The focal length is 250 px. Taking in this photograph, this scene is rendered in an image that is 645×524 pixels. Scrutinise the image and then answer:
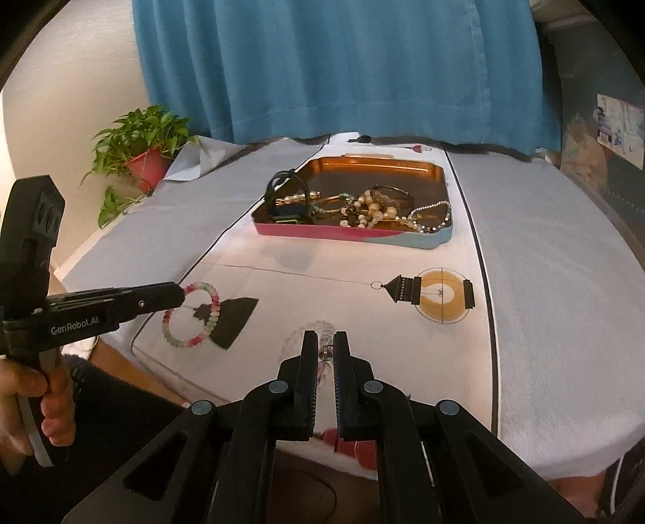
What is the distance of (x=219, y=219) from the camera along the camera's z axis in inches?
14.77

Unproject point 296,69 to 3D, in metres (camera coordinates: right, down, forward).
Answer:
(-0.070, -0.544, 0.497)

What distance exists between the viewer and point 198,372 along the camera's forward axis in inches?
6.77

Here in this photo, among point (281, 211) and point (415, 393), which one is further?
point (281, 211)

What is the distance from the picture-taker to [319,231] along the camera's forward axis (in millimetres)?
278

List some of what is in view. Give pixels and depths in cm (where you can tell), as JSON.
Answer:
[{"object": "blue curtain", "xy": [342, 68], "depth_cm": 50.1}, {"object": "table", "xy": [544, 282]}, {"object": "potted plant", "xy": [141, 149], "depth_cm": 55.6}]

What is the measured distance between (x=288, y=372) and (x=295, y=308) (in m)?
0.129

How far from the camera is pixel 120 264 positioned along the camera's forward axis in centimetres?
33.9

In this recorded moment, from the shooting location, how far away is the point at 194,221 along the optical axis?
39.3 centimetres

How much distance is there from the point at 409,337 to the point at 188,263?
277mm

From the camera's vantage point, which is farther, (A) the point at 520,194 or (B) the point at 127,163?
(B) the point at 127,163

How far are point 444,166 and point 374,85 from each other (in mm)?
266

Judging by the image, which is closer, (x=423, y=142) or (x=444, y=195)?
(x=444, y=195)

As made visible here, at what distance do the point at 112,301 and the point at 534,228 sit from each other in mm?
442

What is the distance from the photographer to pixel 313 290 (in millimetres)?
223

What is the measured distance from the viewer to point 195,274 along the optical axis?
271 mm

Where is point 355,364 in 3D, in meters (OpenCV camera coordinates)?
(0.012, 0.034, 0.086)

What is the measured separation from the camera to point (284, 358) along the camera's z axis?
0.573ft
